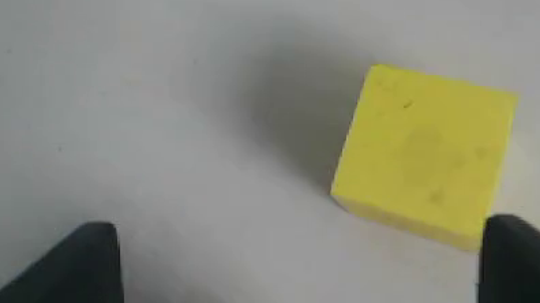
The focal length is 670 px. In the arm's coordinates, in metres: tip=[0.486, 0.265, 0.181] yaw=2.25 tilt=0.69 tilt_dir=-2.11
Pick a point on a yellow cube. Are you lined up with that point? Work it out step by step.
Yellow cube: at (426, 141)
Going straight down, the gripper lands at: (406, 280)
Offset right in the picture ~ 0.014 m
Offset up in the picture ~ 0.053 m
Picture right, in the arm's axes = (cos(yaw), sin(yaw)) = (cos(2.25), sin(2.25)) = (-0.628, 0.778)
Picture up, in the arm's axes = (-sin(yaw), cos(yaw)) = (-0.778, -0.628)
Move = offset right * picture right + offset up * picture up = 0.014 * (-0.628, 0.778) + 0.053 * (-0.778, -0.628) = (-0.050, -0.022) m
Goal = tip + move = (0.486, 0.265) + (-0.050, -0.022) = (0.436, 0.243) m
Length of the move = sqrt((-0.050)**2 + (-0.022)**2) = 0.055 m
Lined up (within 0.02 m)? 0.055 >= 0.02, so no
